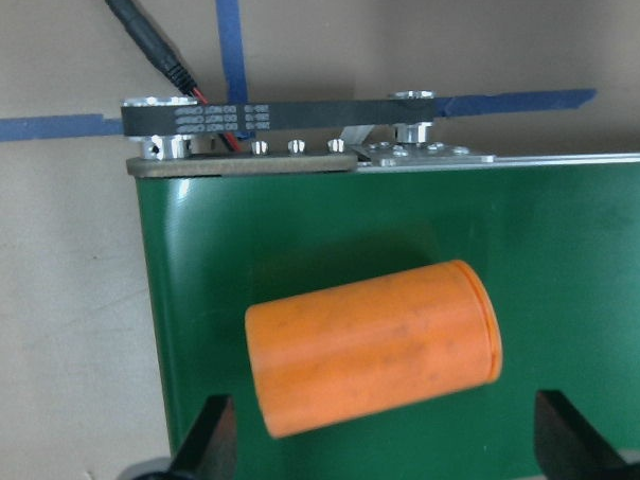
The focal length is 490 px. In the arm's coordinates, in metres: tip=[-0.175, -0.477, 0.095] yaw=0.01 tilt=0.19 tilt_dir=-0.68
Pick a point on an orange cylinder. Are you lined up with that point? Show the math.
Orange cylinder: pixel (372, 349)
Spot straight below the gripper: (378, 399)
Error right in the picture ≈ -0.002 m
Error up in the picture ≈ 0.017 m
Picture right, in the arm's axes = (cos(yaw), sin(yaw)) = (cos(0.01), sin(0.01)) = (1.000, 0.010)
Picture up, in the arm's axes = (-sin(yaw), cos(yaw)) = (-0.010, 1.000)
Move = error right · picture right + error up · picture up = -0.002 · (1.000, 0.010) + 0.017 · (-0.010, 1.000) = (-0.002, 0.017) m
Goal = tip + move = (-0.175, -0.477) + (-0.002, 0.017) = (-0.177, -0.460) m
Length of the move = √((-0.002)² + 0.017²) = 0.017 m
Lined up (within 0.02 m)? 0.017 < 0.02, so yes
